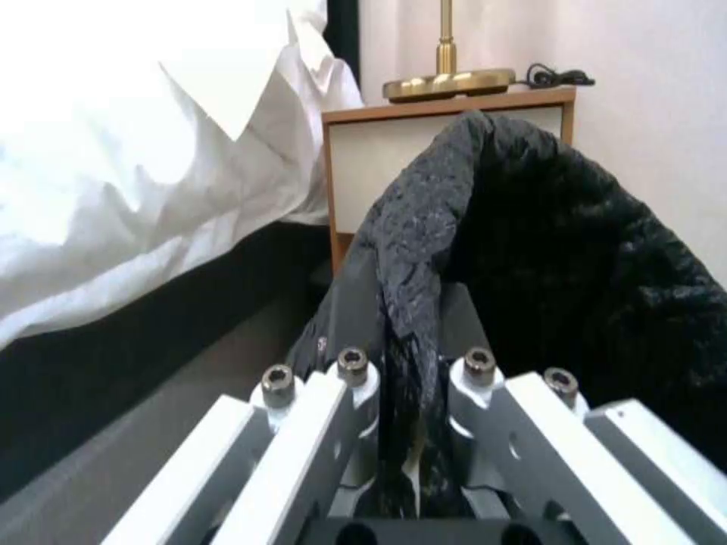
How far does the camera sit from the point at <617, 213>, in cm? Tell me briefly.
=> Roughly 18.1 centimetres.
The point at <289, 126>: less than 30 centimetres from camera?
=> no
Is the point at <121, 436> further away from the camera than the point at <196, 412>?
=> no
